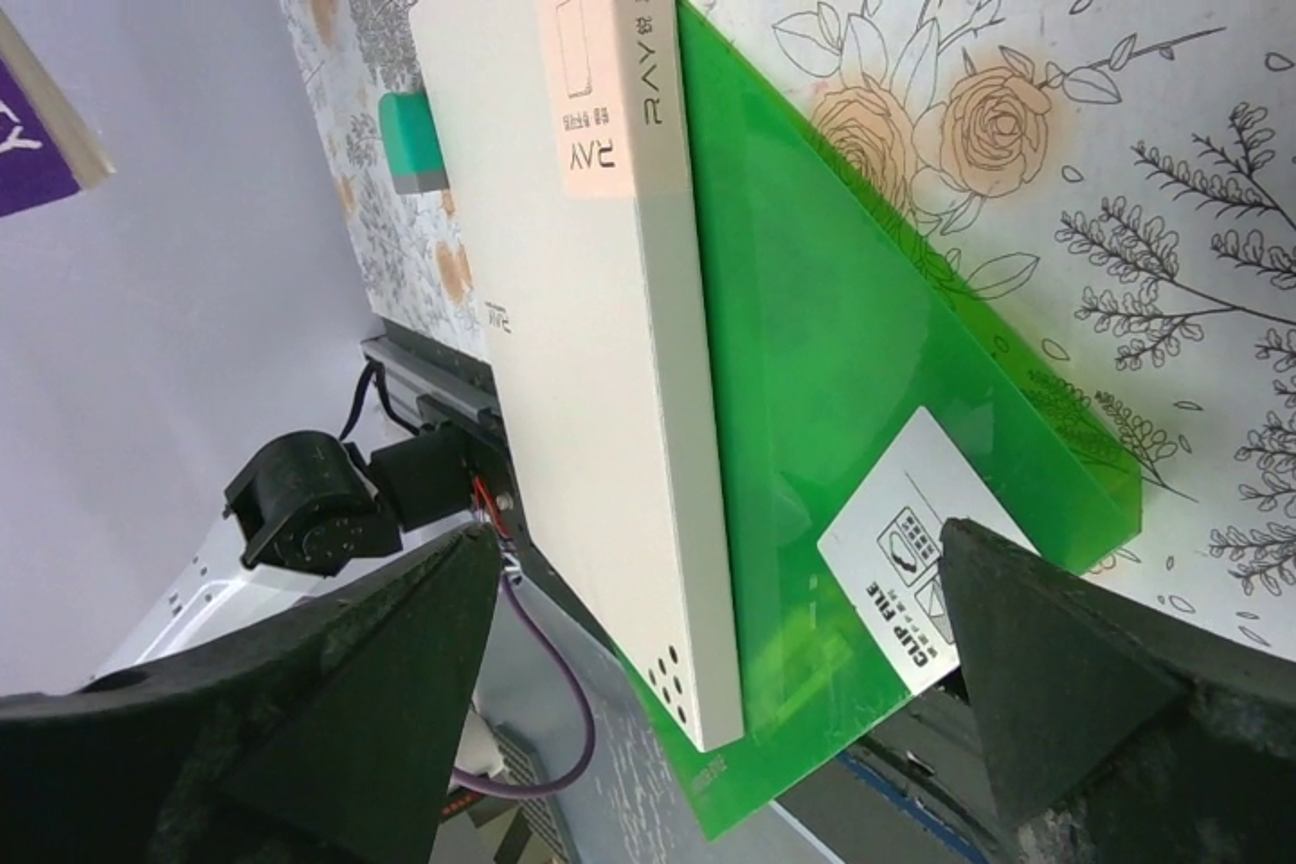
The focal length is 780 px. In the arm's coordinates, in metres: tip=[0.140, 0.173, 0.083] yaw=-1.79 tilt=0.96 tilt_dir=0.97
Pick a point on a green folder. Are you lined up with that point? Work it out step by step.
Green folder: at (855, 333)
Where the gripper would land if it went straight down: (950, 423)
Offset right in the image ≈ -0.037 m
Offset up in the image ≈ 0.009 m
Image right, in the arm's axes = (cos(yaw), sin(yaw)) = (cos(-1.79), sin(-1.79)) = (-0.217, -0.976)
Image up, in the arm's axes = (-sin(yaw), cos(yaw)) = (0.976, -0.217)
Move = offset right × image right + offset up × image up = -0.037 × (-0.217, -0.976) + 0.009 × (0.976, -0.217) = (0.017, 0.034) m
New position = tip + move = (0.140, 0.173) + (0.017, 0.034) = (0.157, 0.207) m
Distance to move = √(0.017² + 0.034²) = 0.038 m
Lined up (within 0.02 m)? 0.038 ≥ 0.02, so no
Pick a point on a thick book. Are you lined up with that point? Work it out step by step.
Thick book: at (27, 157)
Where the gripper would land if it went straight down: (950, 423)
Offset right in the image ≈ -0.336 m
Offset up in the image ≈ 0.029 m
Image right, in the arm's axes = (cos(yaw), sin(yaw)) = (cos(-1.79), sin(-1.79)) = (-0.217, -0.976)
Image up, in the arm's axes = (-sin(yaw), cos(yaw)) = (0.976, -0.217)
Move = offset right × image right + offset up × image up = -0.336 × (-0.217, -0.976) + 0.029 × (0.976, -0.217) = (0.101, 0.322) m
New position = tip + move = (0.140, 0.173) + (0.101, 0.322) = (0.241, 0.495) m
Distance to move = √(0.101² + 0.322²) = 0.337 m
Lined up (within 0.02 m)? 0.337 ≥ 0.02, so no
